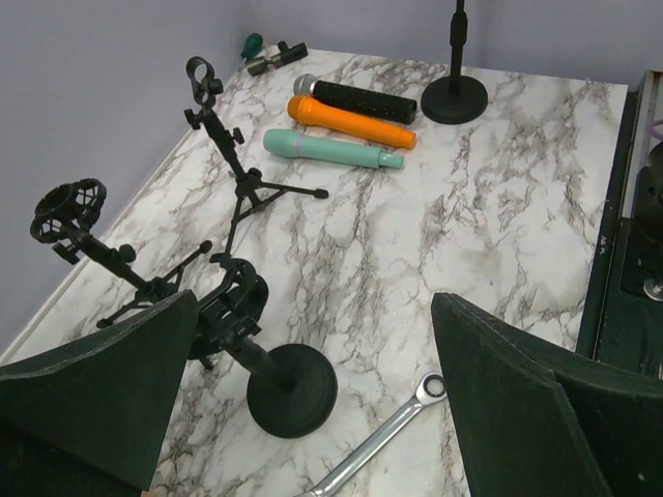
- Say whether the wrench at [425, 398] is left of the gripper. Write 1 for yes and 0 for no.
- 0
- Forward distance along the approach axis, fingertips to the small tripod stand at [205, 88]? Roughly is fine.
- I'd say 38 cm.
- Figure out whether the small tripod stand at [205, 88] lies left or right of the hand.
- The small tripod stand at [205, 88]? left.
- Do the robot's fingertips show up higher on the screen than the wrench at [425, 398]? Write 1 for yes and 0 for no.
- 1.
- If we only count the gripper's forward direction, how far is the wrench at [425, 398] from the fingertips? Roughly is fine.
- 8 cm forward.
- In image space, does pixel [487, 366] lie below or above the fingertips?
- In the photo, pixel [487, 366] is below the fingertips.
